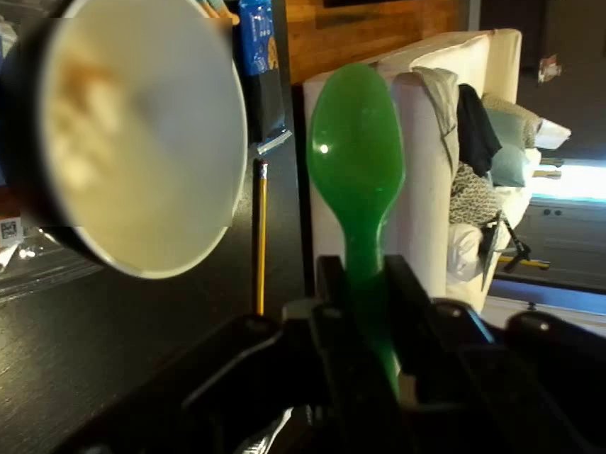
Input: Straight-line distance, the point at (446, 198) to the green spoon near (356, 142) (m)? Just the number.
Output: 1.69
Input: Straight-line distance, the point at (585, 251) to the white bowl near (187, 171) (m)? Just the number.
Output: 5.33
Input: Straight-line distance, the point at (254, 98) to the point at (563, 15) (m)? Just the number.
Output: 4.72
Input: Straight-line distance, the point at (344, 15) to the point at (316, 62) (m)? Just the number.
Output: 0.37
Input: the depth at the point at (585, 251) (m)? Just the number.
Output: 4.90
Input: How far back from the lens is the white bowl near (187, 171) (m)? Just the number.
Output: 0.25
